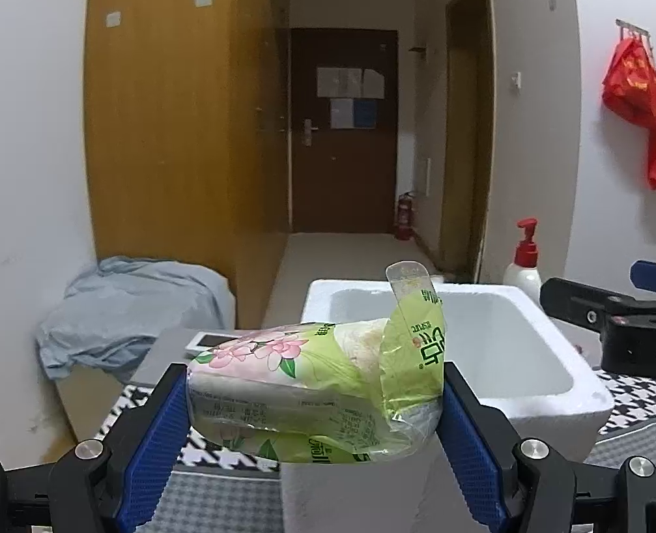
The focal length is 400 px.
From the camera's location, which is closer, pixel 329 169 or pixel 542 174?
pixel 542 174

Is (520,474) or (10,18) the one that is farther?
(10,18)

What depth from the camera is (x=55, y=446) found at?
41.36 inches

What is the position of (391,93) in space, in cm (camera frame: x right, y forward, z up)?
(63.2, 360.9, 167.3)

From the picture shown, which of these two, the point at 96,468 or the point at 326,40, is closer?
the point at 96,468

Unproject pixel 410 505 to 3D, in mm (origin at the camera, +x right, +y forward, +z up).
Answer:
(46, 186, -129)

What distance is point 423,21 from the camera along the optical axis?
308.1 cm

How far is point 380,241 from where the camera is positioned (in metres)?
3.784

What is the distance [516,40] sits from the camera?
5.165ft

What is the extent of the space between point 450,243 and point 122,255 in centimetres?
230.9

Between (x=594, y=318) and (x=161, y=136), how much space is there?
1.440 metres

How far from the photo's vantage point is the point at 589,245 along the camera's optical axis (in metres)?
1.340

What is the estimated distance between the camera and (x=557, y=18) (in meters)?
1.199

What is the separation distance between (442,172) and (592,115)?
5.724 feet

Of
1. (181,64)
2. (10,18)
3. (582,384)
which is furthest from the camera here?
(181,64)

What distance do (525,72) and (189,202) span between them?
5.220ft

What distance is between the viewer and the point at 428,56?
3.018 meters

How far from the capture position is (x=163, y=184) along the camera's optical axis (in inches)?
53.36

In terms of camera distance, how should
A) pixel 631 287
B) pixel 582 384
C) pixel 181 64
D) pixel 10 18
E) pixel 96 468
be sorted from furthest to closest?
pixel 631 287
pixel 181 64
pixel 10 18
pixel 582 384
pixel 96 468

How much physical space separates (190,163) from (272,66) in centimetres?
138.5

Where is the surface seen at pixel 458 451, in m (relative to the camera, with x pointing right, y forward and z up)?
(0.033, 0.091, -0.047)

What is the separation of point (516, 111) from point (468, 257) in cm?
137.4

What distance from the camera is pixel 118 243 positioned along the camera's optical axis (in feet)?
4.685
